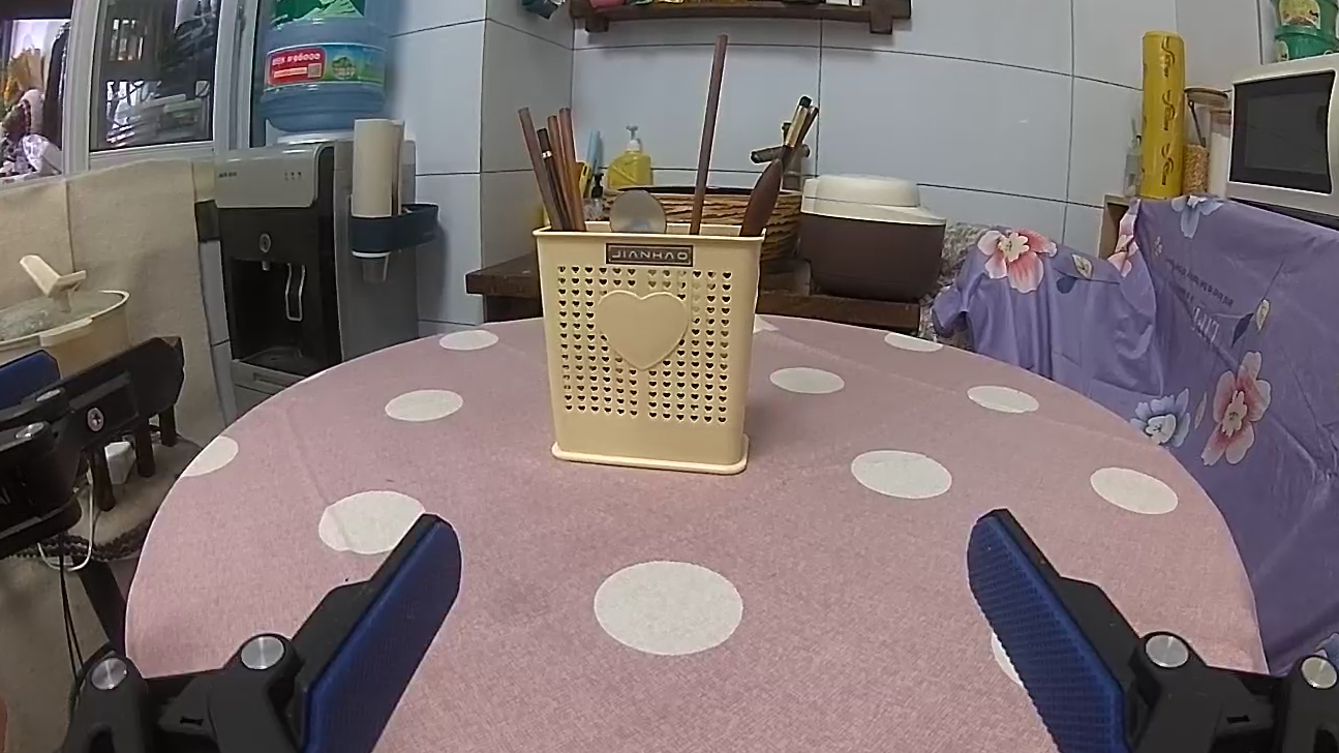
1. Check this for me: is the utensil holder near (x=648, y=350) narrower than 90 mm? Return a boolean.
false
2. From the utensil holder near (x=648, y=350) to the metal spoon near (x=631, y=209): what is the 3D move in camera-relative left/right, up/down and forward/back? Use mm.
left 13 / up 91 / forward 12
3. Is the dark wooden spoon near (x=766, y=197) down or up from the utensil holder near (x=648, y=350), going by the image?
up
